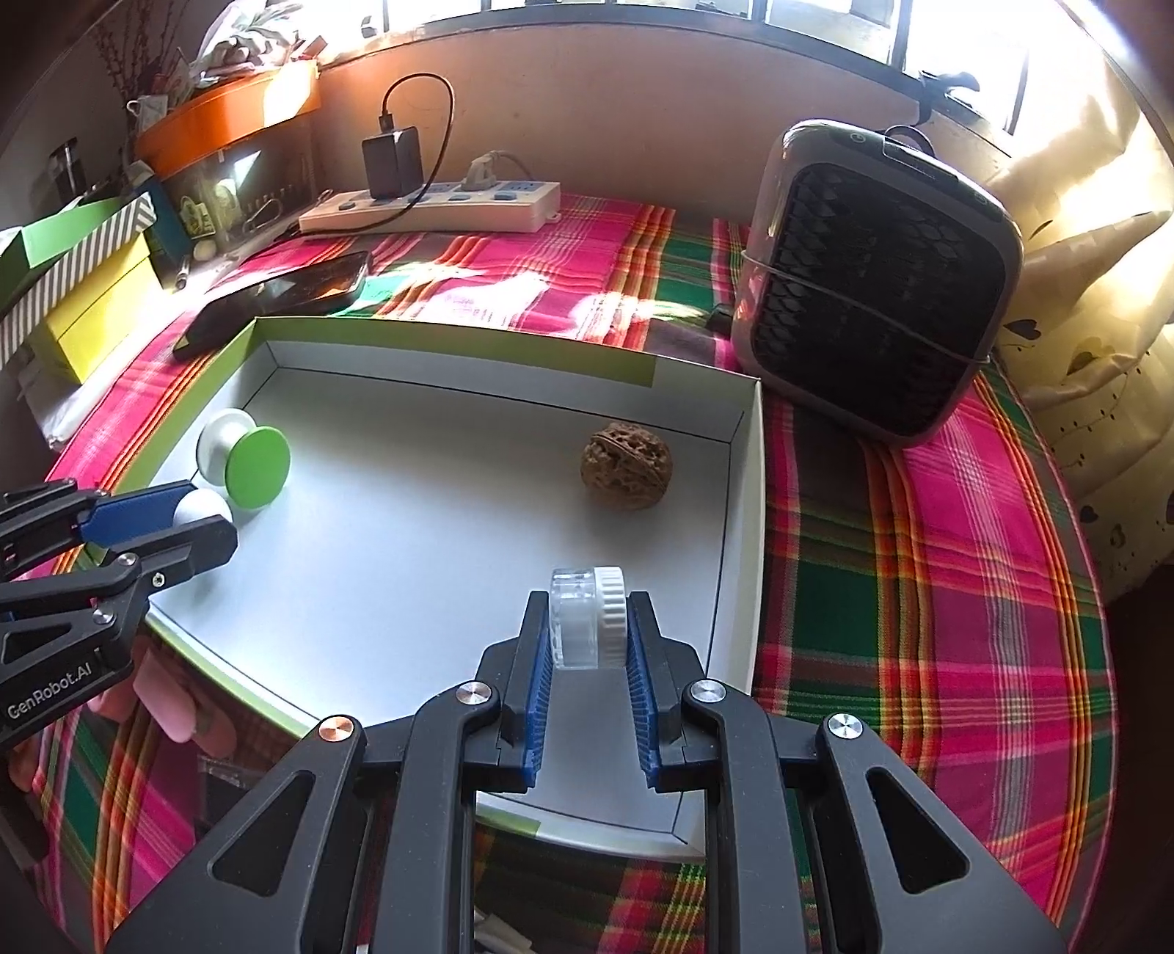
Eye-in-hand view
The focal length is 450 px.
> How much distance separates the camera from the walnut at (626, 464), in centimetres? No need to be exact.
14 centimetres
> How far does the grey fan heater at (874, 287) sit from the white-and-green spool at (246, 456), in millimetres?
244 millimetres
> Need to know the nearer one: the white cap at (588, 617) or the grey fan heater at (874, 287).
the white cap
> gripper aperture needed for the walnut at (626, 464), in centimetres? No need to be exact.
3 centimetres
